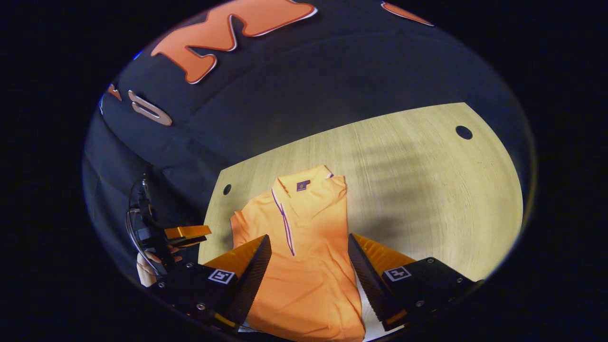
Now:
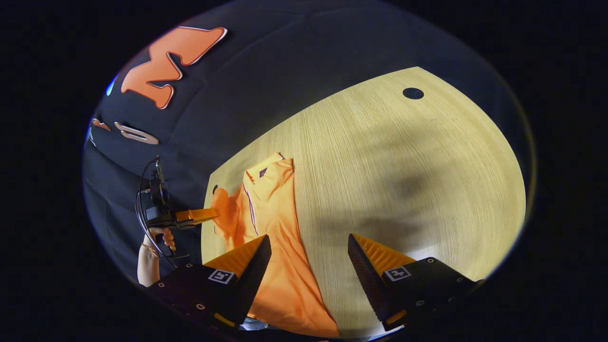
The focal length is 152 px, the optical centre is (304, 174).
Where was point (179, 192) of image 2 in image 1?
[180, 182]
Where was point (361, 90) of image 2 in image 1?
[416, 117]
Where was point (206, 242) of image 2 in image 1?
[207, 247]
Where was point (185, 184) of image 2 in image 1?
[189, 175]
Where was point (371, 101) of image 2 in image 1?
[427, 131]
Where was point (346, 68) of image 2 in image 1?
[411, 92]
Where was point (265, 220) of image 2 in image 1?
[307, 241]
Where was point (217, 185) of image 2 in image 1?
[231, 185]
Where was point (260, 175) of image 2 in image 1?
[298, 188]
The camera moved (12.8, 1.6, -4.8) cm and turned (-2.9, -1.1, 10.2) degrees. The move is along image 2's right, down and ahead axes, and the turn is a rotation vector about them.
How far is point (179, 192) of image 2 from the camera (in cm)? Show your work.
Same point in image 1: (180, 182)
Lens distortion: too large to triangulate
Estimated depth ≈ 72.8 cm
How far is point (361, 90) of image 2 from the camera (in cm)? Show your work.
Same point in image 1: (416, 117)
Lens distortion: too large to triangulate
Estimated depth ≈ 35.6 cm
